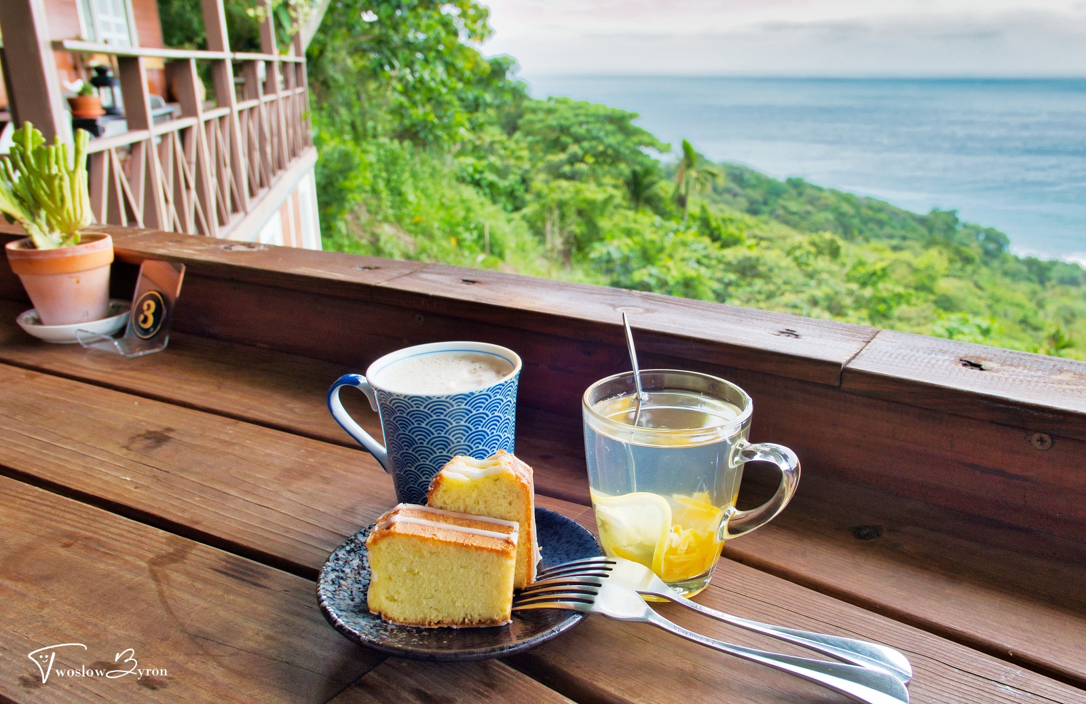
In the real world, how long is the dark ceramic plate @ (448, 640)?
13.1cm

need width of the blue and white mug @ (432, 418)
8.6cm

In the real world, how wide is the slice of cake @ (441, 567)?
6.6cm

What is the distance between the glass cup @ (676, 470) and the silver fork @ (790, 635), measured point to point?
9.2cm

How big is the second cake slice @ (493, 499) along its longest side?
6.4cm

